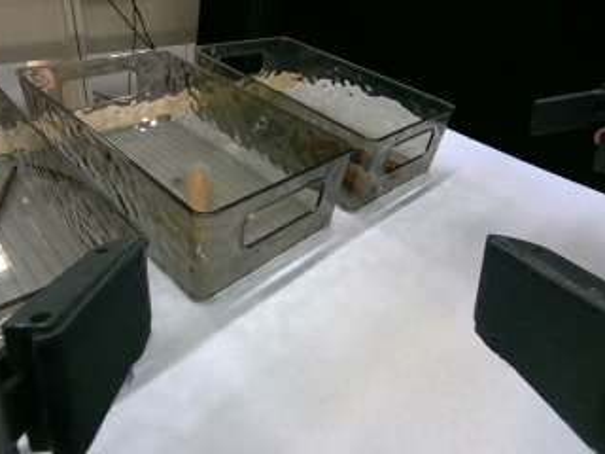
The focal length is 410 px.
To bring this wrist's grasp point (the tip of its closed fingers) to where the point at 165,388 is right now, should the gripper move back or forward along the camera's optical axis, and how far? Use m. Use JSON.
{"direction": "forward", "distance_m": 0.112}

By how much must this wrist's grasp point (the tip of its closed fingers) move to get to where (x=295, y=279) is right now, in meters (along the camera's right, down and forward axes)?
(-0.009, 0.032, 0.197)

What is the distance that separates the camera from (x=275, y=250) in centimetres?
31.4

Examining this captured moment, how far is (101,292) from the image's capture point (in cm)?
7.2

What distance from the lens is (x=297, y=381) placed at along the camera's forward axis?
0.245 meters

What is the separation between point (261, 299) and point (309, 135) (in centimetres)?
14.5

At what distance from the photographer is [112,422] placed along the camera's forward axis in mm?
206

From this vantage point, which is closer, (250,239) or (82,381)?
(82,381)

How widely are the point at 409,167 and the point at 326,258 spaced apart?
157mm

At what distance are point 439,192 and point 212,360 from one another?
308mm

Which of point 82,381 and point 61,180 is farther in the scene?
point 61,180

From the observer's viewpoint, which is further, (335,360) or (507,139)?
(507,139)

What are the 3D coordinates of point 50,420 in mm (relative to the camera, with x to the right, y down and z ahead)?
(-40, 31, 62)

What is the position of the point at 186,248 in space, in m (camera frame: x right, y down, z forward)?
(-0.072, 0.013, 0.251)

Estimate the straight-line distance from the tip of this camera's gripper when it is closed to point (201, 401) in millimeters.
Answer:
154

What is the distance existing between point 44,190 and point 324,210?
0.741 ft

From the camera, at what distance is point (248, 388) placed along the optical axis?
23.5cm

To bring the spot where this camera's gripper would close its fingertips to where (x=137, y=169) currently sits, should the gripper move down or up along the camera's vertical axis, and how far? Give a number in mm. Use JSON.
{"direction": "up", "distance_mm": 44}

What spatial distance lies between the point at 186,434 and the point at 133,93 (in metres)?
0.361

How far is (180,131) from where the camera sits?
1.491ft

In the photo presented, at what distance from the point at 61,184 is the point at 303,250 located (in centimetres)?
18.5

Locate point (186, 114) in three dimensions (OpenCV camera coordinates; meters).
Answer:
(-0.134, -0.129, 0.464)

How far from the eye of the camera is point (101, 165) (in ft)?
0.959

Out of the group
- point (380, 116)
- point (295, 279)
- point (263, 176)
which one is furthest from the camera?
point (380, 116)

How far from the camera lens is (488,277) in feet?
0.290

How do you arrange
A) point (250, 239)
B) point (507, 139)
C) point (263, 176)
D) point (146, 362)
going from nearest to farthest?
point (146, 362) → point (250, 239) → point (263, 176) → point (507, 139)

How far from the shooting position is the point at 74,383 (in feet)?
0.211
